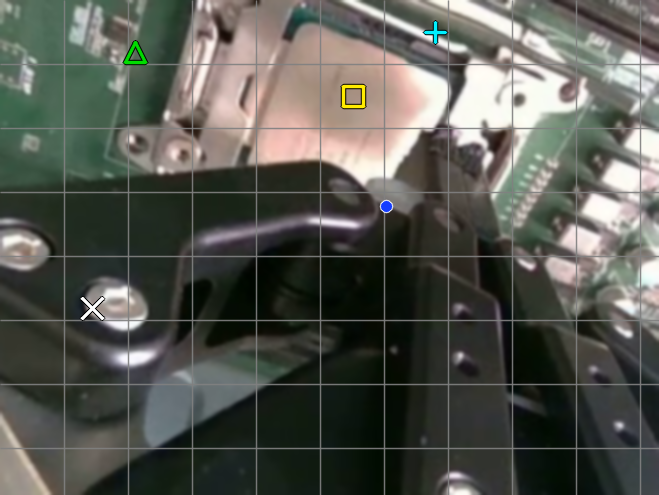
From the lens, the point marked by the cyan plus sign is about 15.5cm away.
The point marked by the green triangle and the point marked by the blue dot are 8.2cm apart.
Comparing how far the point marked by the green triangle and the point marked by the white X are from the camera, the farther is the point marked by the green triangle.
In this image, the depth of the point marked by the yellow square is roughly 15.8cm.
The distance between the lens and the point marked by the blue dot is 12.2cm.
